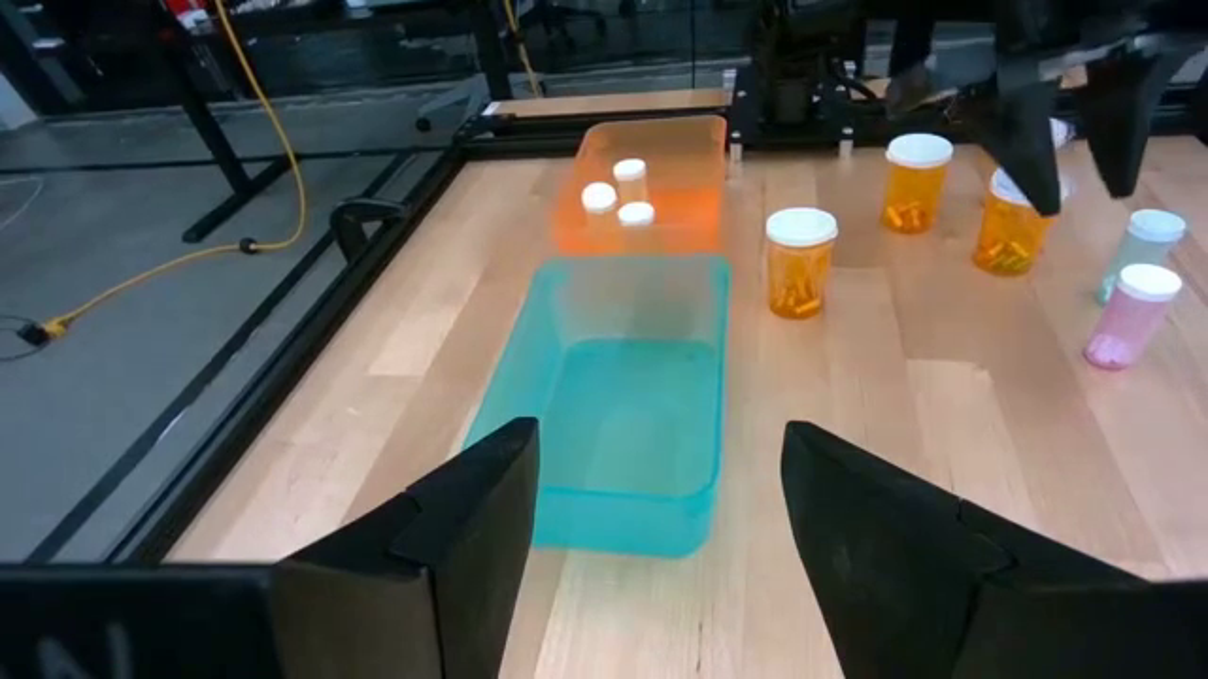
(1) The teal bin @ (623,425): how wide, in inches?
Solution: That'd be about 5.7 in.
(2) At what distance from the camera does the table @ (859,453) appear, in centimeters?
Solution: 9.0 cm, roughly.
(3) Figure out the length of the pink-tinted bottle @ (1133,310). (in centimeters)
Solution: Somewhere around 6.6 cm.
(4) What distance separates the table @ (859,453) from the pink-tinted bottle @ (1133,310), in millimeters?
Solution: Just about 358 mm.
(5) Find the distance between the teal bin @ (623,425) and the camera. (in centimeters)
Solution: 38.6 cm, roughly.
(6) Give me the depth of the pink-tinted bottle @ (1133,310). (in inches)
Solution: About 13.3 in.
